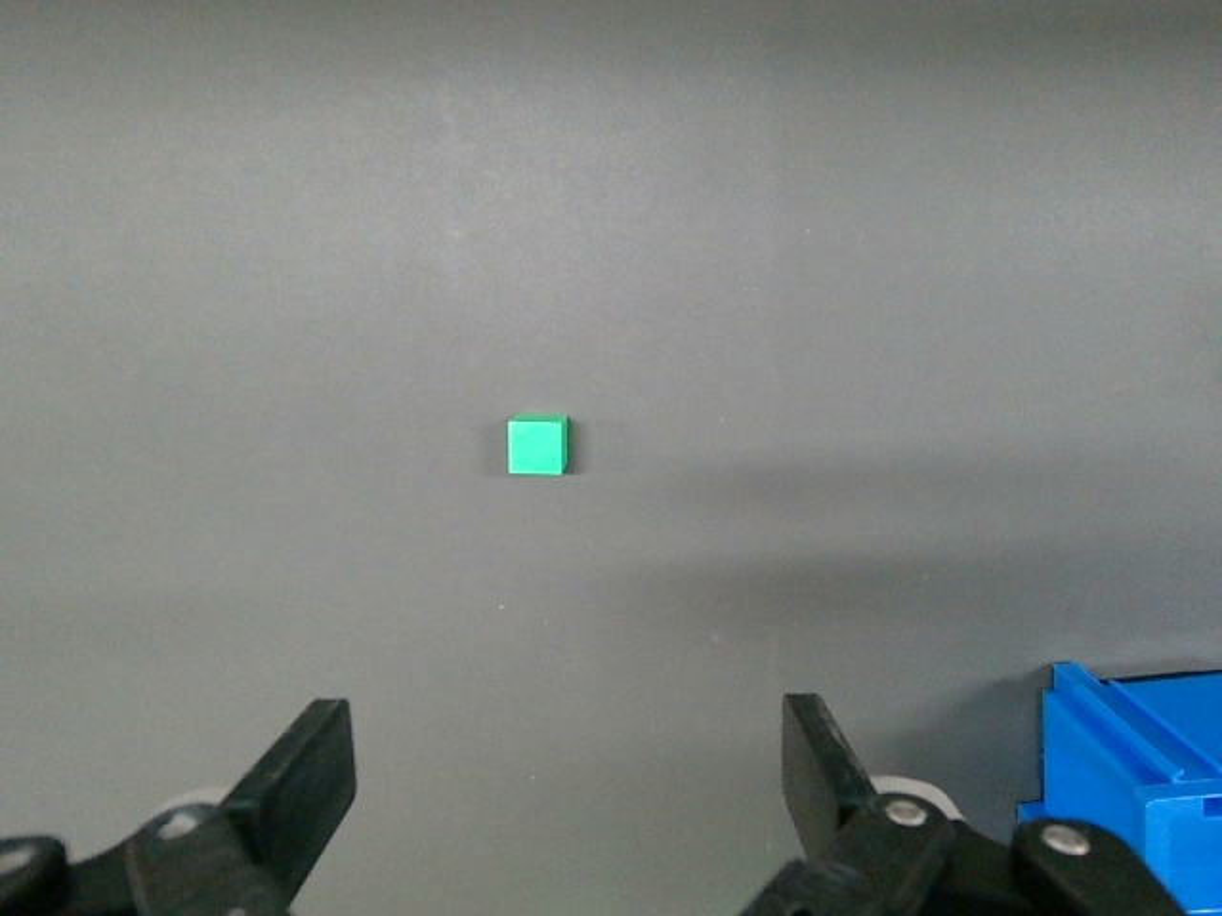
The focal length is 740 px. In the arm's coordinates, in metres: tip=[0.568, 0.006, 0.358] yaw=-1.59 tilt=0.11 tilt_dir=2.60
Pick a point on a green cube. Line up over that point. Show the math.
Green cube: at (537, 434)
Going straight down, the gripper lands at: (629, 462)
Offset right in the picture ≈ -0.058 m
Offset up in the picture ≈ 0.025 m
Picture right, in the arm's axes = (cos(yaw), sin(yaw)) = (cos(-1.59), sin(-1.59)) = (-0.019, -1.000)
Picture up, in the arm's axes = (-sin(yaw), cos(yaw)) = (1.000, -0.019)
Move = offset right × picture right + offset up × picture up = -0.058 × (-0.019, -1.000) + 0.025 × (1.000, -0.019) = (0.026, 0.058) m
Target = tip + move = (0.568, 0.006) + (0.026, 0.058) = (0.594, 0.064) m
Length of the move = √(0.026² + 0.058²) = 0.064 m
Lined up before moving (within 0.02 m)? 0.064 ≥ 0.02, so no
